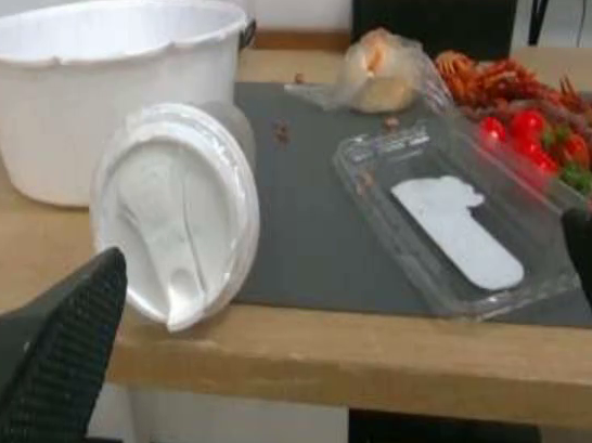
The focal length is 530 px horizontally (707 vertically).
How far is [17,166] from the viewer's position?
40.3 centimetres

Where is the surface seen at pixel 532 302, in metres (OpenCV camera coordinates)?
(0.131, 0.034, 0.291)

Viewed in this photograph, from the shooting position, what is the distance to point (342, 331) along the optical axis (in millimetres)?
284

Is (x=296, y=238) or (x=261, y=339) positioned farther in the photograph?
(x=296, y=238)

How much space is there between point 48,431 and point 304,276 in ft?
0.799

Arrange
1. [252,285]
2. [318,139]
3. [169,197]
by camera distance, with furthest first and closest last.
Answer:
[318,139], [252,285], [169,197]

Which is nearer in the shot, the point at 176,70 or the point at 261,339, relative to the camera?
the point at 261,339

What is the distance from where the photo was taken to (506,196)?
0.367 meters

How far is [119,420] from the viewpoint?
119.4 centimetres

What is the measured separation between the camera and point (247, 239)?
26.8 cm

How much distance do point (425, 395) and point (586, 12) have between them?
2.949m

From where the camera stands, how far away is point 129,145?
255 mm

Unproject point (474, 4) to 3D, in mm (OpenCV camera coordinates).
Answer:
(249, -227, 728)

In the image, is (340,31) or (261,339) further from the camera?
(340,31)

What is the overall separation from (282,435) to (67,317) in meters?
1.136

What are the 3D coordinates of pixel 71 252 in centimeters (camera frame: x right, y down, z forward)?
(-15.2, 1.6, 35.7)

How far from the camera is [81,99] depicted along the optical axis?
35.5 centimetres

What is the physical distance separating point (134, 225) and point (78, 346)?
6.90 inches

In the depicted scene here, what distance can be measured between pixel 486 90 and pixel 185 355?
41.5 cm

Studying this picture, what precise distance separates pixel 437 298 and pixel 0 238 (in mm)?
301

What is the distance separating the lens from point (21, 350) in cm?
8.1

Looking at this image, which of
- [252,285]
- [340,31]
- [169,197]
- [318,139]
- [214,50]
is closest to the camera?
[169,197]

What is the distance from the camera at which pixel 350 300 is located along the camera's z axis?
0.996 ft
